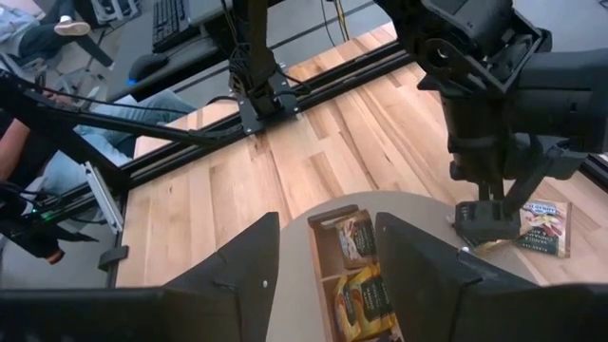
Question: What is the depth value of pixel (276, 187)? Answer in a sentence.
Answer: In this image, the depth of pixel (276, 187) is roughly 0.551 metres.

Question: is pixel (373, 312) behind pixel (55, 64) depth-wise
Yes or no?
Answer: no

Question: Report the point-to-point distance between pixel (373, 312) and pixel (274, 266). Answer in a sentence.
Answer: Between pixel (373, 312) and pixel (274, 266), the distance is 0.277 metres.

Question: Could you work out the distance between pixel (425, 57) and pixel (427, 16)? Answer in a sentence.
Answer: The estimated distance from pixel (427, 16) to pixel (425, 57) is 0.032 metres.

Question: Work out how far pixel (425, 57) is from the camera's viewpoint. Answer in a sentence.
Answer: The distance from the camera to pixel (425, 57) comes out to 0.260 metres.

